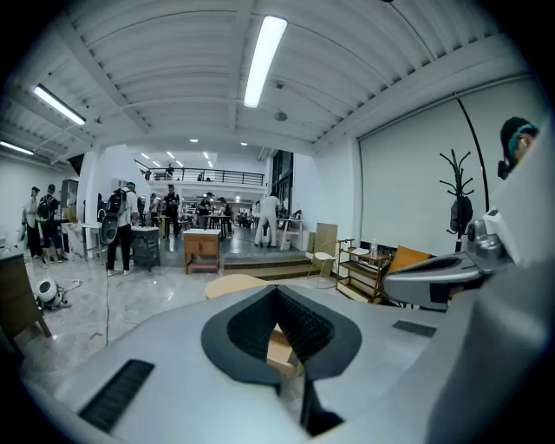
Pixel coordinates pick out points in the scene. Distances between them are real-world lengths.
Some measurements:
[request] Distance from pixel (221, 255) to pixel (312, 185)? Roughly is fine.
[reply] Around 2.7 metres.
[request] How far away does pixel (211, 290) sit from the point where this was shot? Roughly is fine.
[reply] Around 0.9 metres.
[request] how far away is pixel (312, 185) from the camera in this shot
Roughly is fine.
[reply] Around 3.2 metres.
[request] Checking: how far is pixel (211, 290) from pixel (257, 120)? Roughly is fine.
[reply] Around 2.8 metres.
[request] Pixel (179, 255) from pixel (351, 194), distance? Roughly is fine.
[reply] Around 3.4 metres.
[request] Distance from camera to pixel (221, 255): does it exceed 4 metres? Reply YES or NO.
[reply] NO.
